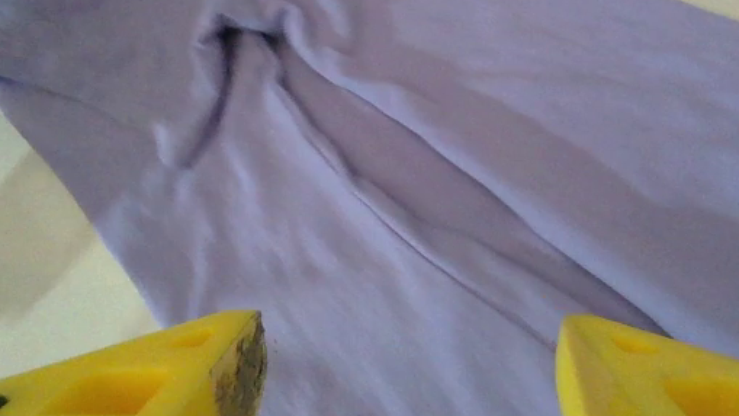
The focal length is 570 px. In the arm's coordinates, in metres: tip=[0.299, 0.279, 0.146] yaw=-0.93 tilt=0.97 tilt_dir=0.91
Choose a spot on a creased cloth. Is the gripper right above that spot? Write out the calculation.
Creased cloth: pixel (421, 150)
Spot straight below the gripper: (542, 378)
Error right in the picture ≈ -0.045 m
Error up in the picture ≈ 0.096 m
Picture right, in the arm's axes = (cos(yaw), sin(yaw)) = (cos(-0.93), sin(-0.93)) = (0.598, -0.802)
Picture up, in the arm's axes = (-sin(yaw), cos(yaw)) = (0.802, 0.598)
Move = error right * picture right + error up * picture up = -0.045 * (0.598, -0.802) + 0.096 * (0.802, 0.598) = (0.050, 0.093) m
Goal = tip + move = (0.299, 0.279) + (0.050, 0.093) = (0.349, 0.372) m
Length of the move = sqrt(0.050^2 + 0.093^2) = 0.106 m
Lined up (within 0.02 m)? 0.106 >= 0.02, so no
